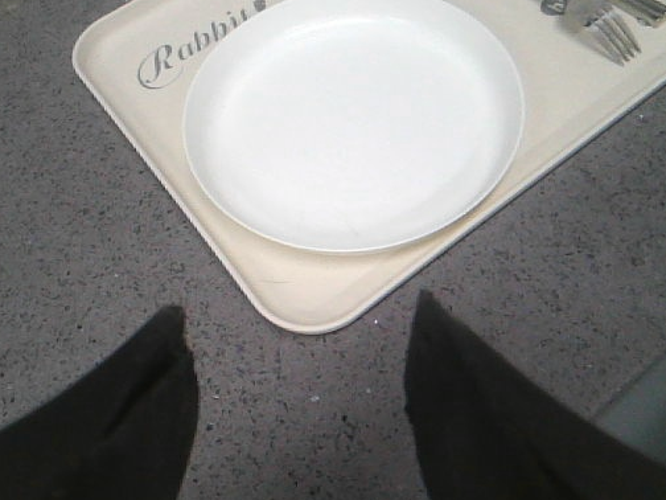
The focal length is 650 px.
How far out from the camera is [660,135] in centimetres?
33.9

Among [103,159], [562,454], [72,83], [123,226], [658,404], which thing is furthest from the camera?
[72,83]

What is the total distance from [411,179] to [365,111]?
2.07 inches

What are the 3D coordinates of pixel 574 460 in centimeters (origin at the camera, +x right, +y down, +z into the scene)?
(2.6, 2.3, 7.5)

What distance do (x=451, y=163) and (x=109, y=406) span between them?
0.921ft

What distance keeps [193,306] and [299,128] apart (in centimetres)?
11.5

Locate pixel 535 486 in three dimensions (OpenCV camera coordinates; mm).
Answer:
(23, 26, 76)

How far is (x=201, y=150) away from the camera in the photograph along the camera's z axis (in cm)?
34.9

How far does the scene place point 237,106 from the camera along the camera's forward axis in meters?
0.371

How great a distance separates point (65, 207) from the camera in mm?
356

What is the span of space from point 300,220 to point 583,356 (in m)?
0.145

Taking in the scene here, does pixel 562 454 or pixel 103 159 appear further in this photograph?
pixel 103 159

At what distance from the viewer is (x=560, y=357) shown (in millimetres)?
292

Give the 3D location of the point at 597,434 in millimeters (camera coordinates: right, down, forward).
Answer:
(31, 22, 81)

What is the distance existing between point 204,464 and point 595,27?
0.310 metres

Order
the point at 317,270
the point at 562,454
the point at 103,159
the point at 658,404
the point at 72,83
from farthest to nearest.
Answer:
the point at 72,83, the point at 103,159, the point at 317,270, the point at 658,404, the point at 562,454

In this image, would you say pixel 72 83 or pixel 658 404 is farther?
pixel 72 83

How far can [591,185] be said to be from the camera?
0.329 m

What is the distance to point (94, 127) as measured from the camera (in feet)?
1.253

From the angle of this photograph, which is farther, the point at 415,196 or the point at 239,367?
the point at 415,196

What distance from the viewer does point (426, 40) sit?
380mm

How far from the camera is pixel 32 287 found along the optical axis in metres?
0.334

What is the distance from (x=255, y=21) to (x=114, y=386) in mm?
333
